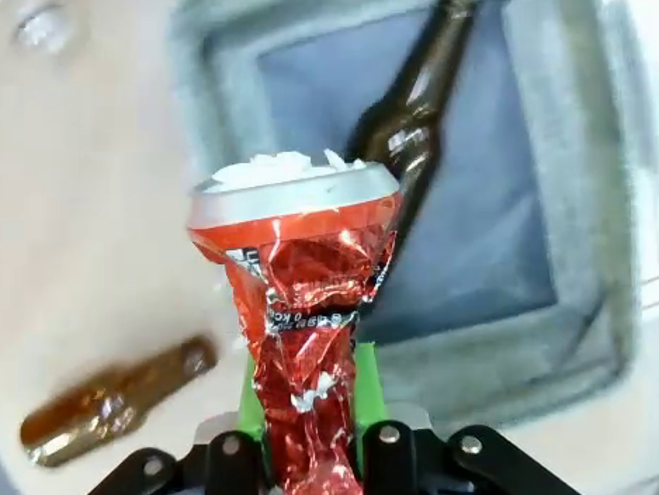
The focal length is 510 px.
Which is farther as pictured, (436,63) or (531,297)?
(531,297)

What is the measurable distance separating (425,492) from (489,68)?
0.266 m

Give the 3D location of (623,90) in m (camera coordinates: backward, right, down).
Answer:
(-0.221, 0.150, -0.079)

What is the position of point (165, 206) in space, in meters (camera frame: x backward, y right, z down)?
(-0.331, -0.111, -0.028)

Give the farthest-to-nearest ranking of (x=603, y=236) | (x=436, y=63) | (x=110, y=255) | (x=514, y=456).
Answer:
(x=110, y=255) → (x=603, y=236) → (x=436, y=63) → (x=514, y=456)

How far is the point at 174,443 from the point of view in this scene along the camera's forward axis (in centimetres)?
38.1

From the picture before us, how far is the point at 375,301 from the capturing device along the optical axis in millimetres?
339

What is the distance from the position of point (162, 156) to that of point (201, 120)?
8.7 centimetres

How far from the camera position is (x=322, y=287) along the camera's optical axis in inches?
4.05

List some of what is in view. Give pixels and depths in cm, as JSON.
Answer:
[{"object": "red can", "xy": [299, 314], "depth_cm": 10.6}]

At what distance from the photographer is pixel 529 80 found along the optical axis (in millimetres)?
292

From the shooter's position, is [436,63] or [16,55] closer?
[436,63]

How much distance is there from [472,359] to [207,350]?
0.179m

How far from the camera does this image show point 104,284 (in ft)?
1.145

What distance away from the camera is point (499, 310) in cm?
33.3

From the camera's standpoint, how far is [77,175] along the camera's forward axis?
0.329 metres

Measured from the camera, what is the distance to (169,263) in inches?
13.45

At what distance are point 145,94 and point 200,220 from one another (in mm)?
252
